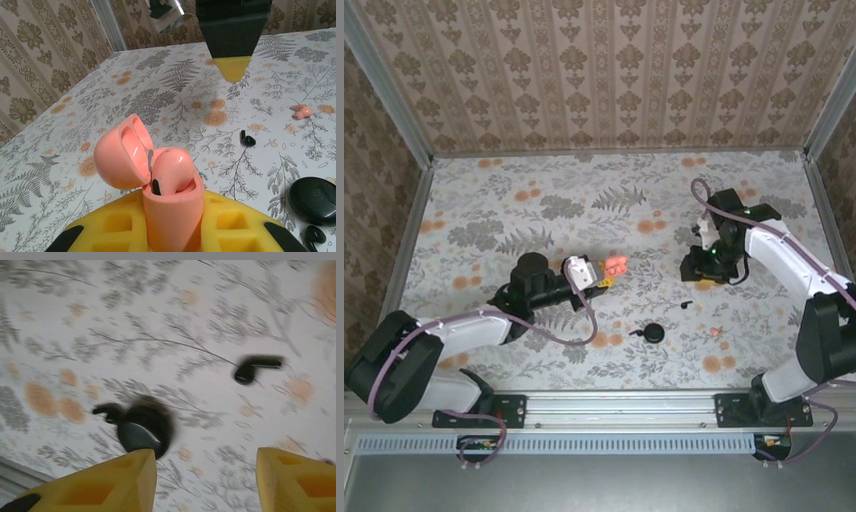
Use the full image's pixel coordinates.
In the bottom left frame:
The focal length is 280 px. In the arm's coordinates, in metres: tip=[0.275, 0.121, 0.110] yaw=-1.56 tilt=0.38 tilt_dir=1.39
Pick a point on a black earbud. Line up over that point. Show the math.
Black earbud: at (246, 370)
Going straight down, the gripper lands at: (259, 356)
Gap right in the picture ≈ -0.007 m
Gap up in the picture ≈ -0.009 m
Picture right, in the arm's axes = (cos(yaw), sin(yaw)) = (cos(-1.56), sin(-1.56)) = (0.011, -1.000)
Picture up, in the arm's axes = (-sin(yaw), cos(yaw)) = (1.000, 0.011)
Move = gap right × picture right + gap up × picture up = -0.007 × (0.011, -1.000) + (-0.009) × (1.000, 0.011) = (-0.009, 0.007) m
New position = tip + move = (0.275, 0.121) + (-0.009, 0.007) = (0.266, 0.128) m
Length of the move = √((-0.009)² + 0.007²) = 0.011 m
Lined up already (within 0.02 m)? 0.011 < 0.02, so yes
